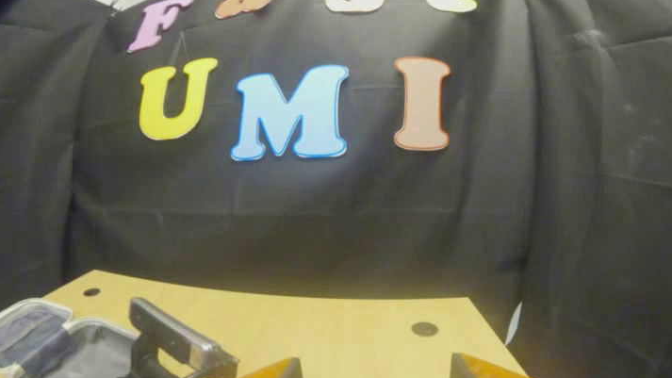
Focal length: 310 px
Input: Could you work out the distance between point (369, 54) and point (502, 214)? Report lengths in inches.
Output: 24.4 inches
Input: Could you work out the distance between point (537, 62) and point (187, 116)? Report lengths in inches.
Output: 42.1 inches
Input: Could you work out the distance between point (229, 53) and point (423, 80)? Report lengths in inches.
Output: 23.4 inches
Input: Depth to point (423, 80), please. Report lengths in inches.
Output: I'd say 29.3 inches.
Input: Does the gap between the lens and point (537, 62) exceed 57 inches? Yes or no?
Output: No
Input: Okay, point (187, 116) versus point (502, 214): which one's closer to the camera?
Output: Point (502, 214), by the look of it.
